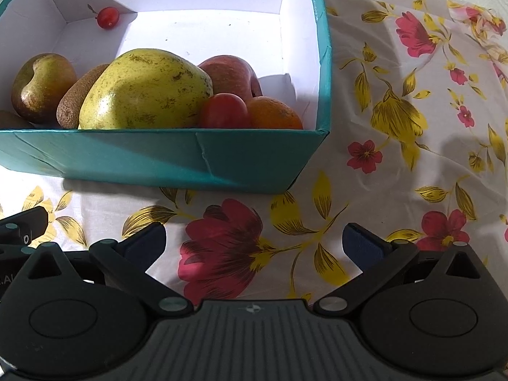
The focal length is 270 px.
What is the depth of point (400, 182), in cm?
21.2
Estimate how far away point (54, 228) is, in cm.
18.7
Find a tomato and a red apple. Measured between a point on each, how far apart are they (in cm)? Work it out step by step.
Tomato: pixel (224, 110), depth ≈ 12.3 cm
Red apple: pixel (229, 73), depth ≈ 16.0 cm
Offset in the image plane ≈ 3.0 cm
Depth offset = 16.0 - 12.3 = 3.7 cm
Total distance = √(offset in the image plane² + depth offset²) = √(3.0² + 3.7²) = 4.8 cm
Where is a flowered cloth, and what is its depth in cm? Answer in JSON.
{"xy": [394, 90], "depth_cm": 25.0}
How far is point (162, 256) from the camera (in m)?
0.188
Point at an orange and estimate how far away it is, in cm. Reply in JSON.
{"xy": [275, 113], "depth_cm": 14.2}
